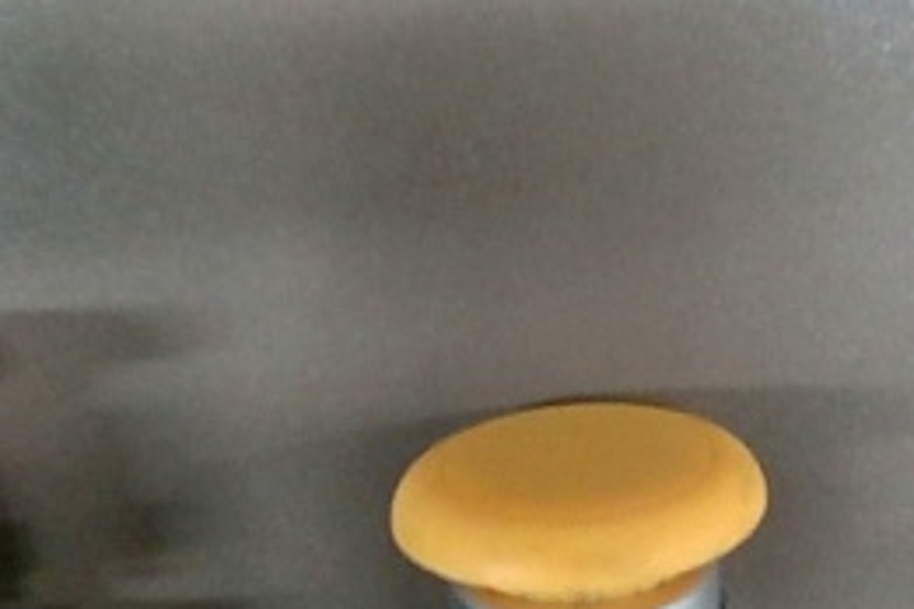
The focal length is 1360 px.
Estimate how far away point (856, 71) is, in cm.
15.0
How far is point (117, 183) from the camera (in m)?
0.152
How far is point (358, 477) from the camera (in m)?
0.161
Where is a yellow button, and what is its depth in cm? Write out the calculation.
Location: (562, 498)
Edges: (393, 502), (765, 502)
Apparent span = 765 - 393 = 372 px
True span ≈ 3.9 cm
Depth = focal length × true span / apparent span = 1360 × 3.9 / 372 = 14.3 cm
